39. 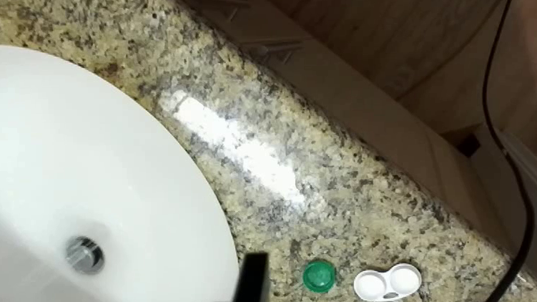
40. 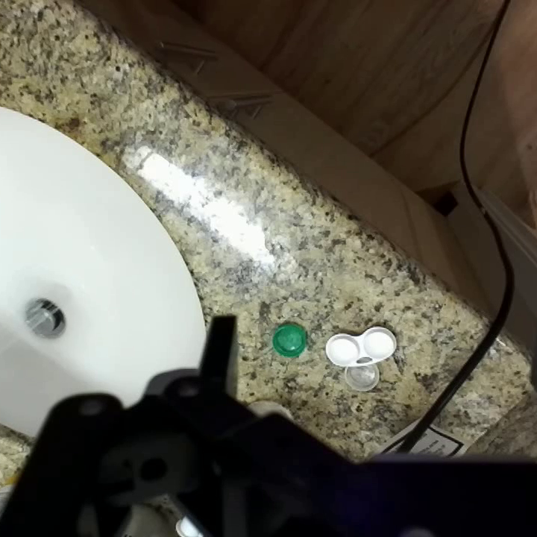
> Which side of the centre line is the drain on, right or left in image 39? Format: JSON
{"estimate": "left"}
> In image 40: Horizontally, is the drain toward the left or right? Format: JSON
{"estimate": "left"}
